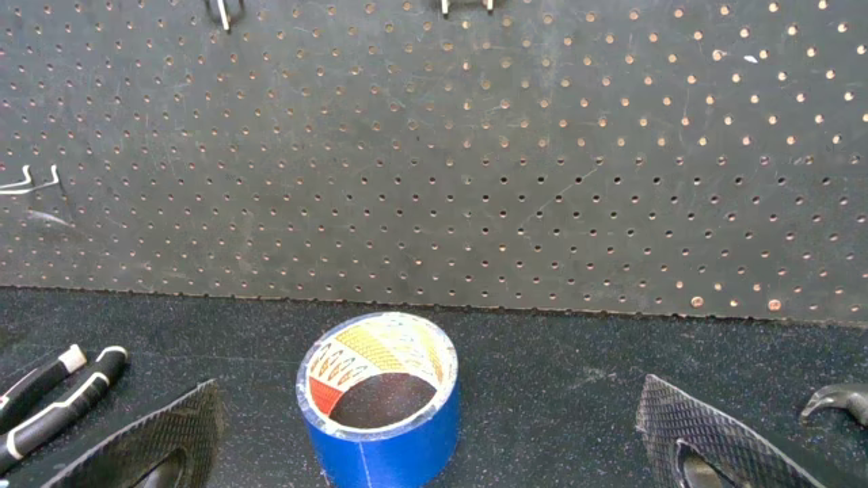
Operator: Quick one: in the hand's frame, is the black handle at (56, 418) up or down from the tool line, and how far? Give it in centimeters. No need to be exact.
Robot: down: 15
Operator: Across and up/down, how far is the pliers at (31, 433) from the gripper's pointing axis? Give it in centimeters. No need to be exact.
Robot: left: 24, down: 15
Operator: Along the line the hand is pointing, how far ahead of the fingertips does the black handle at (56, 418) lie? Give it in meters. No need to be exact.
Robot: 0.12
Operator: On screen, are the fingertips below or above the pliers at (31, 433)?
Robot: above
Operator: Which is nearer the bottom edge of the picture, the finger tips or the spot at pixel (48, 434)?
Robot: the spot at pixel (48, 434)
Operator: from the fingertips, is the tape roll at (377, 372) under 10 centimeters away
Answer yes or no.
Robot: no
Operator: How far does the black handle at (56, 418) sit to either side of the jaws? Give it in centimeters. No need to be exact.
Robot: left: 24
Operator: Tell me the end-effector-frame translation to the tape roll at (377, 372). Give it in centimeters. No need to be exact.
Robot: left: 4, down: 14, forward: 14
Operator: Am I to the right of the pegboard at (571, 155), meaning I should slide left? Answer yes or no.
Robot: no
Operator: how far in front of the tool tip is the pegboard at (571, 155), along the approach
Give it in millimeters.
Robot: 222
